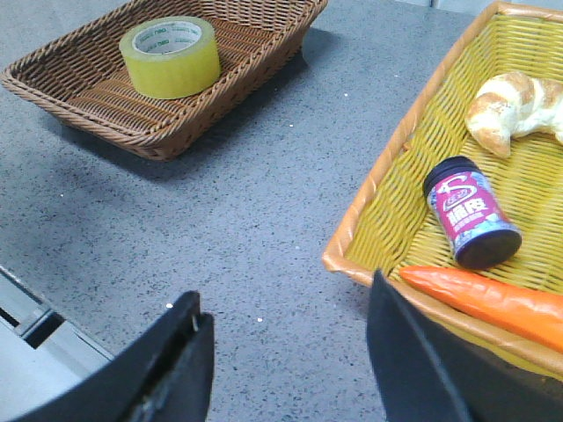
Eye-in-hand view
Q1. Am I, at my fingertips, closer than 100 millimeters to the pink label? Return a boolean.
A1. false

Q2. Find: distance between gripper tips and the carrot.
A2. I estimate 225 millimeters.

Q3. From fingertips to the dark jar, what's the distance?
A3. About 233 millimeters straight-line.

